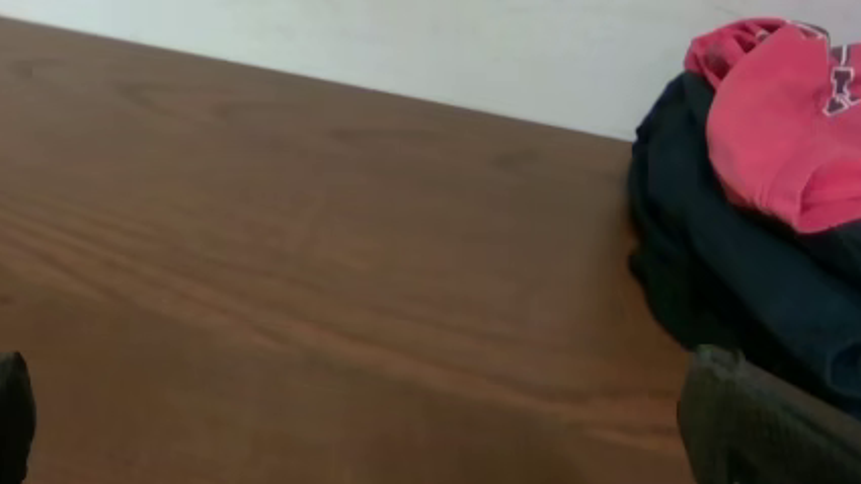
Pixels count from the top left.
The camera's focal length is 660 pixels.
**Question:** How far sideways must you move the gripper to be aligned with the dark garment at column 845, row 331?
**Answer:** 21.7 cm to the right

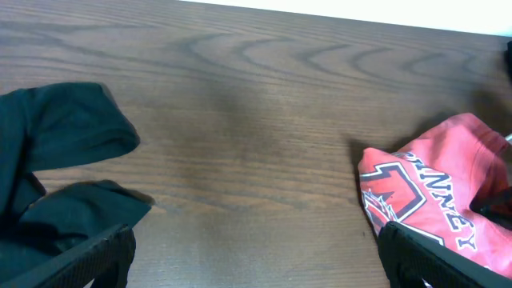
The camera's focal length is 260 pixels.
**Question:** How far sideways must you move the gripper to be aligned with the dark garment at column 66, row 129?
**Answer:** 22.8 cm to the left

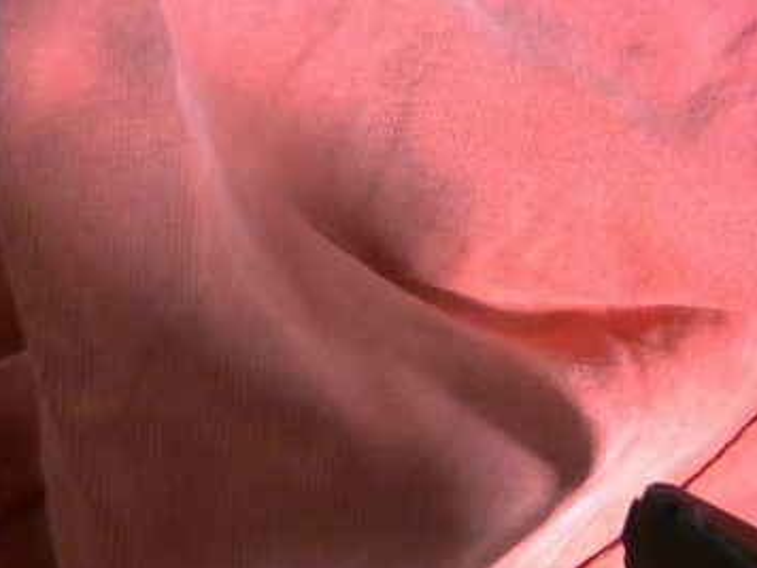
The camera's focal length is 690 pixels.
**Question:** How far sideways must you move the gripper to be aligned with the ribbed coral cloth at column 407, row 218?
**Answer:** 1.6 cm to the right

